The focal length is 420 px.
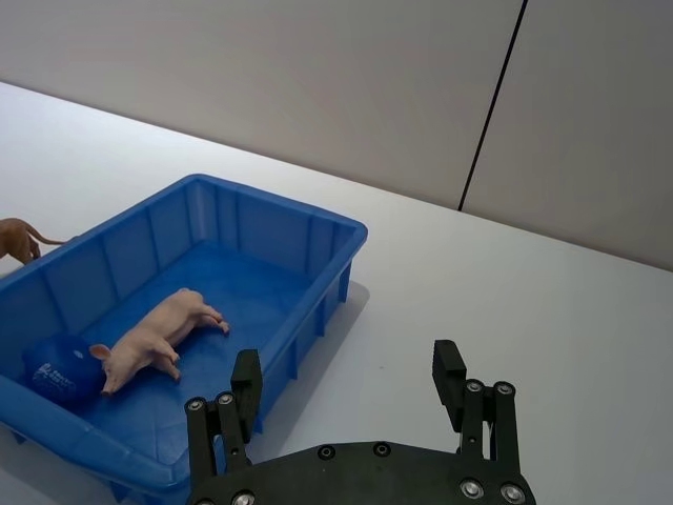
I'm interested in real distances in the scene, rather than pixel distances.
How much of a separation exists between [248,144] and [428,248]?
0.315 meters

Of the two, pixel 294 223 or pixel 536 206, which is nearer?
pixel 294 223

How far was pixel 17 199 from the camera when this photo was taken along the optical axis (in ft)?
1.476

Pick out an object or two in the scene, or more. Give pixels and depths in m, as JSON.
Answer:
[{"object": "pink pig doll", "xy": [151, 340], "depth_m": 0.279}, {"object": "box", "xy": [272, 199], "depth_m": 0.362}]

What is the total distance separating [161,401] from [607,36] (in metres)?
0.502

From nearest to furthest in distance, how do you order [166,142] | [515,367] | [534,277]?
[515,367] < [534,277] < [166,142]

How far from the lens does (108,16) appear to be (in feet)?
1.931

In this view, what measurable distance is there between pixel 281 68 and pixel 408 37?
6.68 inches

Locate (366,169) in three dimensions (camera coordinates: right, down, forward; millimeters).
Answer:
(44, -113, 562)

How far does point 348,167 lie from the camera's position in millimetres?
570

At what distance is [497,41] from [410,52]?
9.3 centimetres

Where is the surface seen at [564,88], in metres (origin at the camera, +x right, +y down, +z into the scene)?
(0.241, -0.172, 0.430)

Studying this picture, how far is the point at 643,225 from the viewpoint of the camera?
46.5cm

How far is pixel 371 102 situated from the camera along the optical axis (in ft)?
1.690

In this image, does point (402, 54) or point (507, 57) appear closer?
point (507, 57)

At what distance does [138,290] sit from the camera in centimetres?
34.9

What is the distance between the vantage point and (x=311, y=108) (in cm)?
54.8

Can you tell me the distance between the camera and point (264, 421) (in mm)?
271
